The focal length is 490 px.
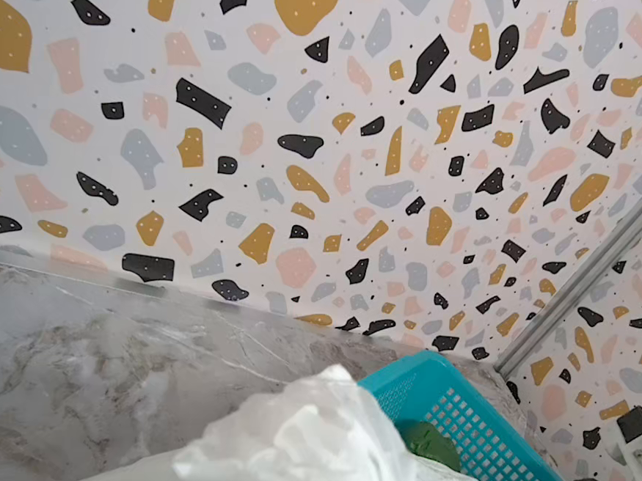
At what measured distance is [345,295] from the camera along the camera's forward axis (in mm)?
721

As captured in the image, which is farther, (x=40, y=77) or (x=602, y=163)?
(x=602, y=163)

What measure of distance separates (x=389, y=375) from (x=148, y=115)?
33.4 centimetres

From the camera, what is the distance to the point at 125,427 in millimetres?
428

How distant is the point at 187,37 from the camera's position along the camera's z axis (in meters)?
0.50

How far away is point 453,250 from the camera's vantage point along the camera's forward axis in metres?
0.73

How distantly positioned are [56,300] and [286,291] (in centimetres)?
27.3

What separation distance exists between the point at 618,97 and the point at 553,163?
109 mm

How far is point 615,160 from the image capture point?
715mm

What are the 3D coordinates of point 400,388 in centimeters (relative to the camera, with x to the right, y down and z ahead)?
(8.8, 15.4, 51.9)

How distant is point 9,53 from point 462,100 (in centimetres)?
44.0

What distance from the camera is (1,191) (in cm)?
52.6

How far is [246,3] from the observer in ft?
1.63

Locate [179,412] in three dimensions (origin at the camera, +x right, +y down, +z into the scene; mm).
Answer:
(-132, 154, 466)

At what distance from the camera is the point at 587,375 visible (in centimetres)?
78.7

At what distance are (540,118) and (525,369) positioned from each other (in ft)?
1.53

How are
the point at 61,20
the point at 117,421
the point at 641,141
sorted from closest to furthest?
1. the point at 117,421
2. the point at 61,20
3. the point at 641,141

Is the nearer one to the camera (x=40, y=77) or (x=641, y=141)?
(x=40, y=77)

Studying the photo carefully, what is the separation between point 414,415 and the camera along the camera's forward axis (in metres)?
0.56

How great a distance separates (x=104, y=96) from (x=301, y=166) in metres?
0.20

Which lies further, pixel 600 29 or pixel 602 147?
pixel 602 147

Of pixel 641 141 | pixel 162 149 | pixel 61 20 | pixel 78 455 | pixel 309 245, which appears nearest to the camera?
pixel 78 455

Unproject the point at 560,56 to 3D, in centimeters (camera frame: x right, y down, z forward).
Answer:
(28.9, -20.2, 60.4)
